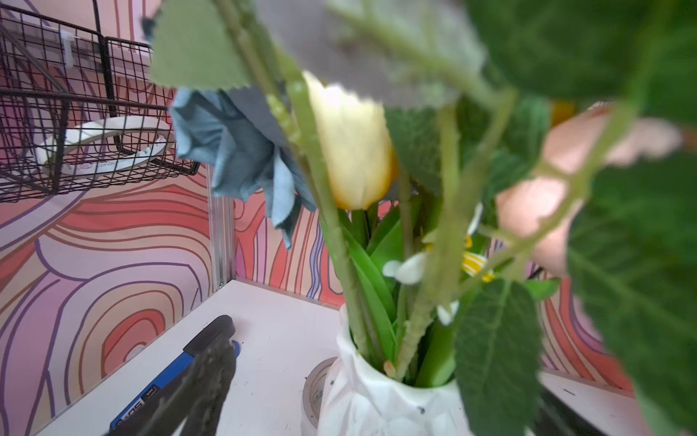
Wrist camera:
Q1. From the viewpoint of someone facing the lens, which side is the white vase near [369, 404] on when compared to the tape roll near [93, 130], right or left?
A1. left

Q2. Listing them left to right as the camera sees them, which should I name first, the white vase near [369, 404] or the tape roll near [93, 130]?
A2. the tape roll

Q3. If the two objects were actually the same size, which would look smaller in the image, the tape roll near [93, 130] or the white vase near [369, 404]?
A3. the tape roll

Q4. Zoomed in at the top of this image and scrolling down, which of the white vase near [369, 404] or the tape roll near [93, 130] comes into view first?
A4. the tape roll

